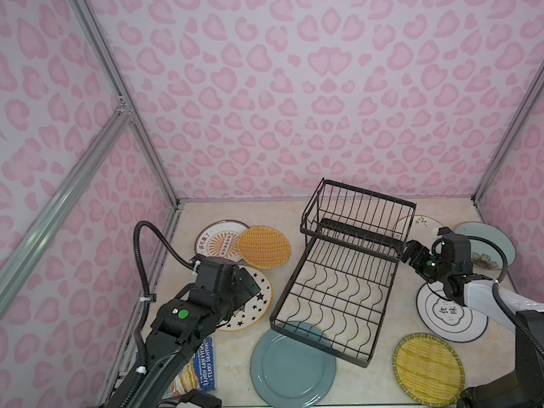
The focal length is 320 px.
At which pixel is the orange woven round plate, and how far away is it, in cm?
(262, 247), 106.5 cm
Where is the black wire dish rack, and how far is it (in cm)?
(336, 301), 93.3 cm
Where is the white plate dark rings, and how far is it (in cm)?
(451, 320), 91.4 cm
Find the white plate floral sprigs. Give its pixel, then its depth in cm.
(422, 229), 88.9 cm
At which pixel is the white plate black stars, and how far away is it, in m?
(258, 308), 0.935 m
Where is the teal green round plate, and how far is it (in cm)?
(301, 378), 81.4 cm
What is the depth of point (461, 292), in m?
0.677
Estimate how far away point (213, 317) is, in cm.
53.4
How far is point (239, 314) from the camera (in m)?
0.924
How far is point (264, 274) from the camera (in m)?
0.997
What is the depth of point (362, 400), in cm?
79.4
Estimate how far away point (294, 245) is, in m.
1.096
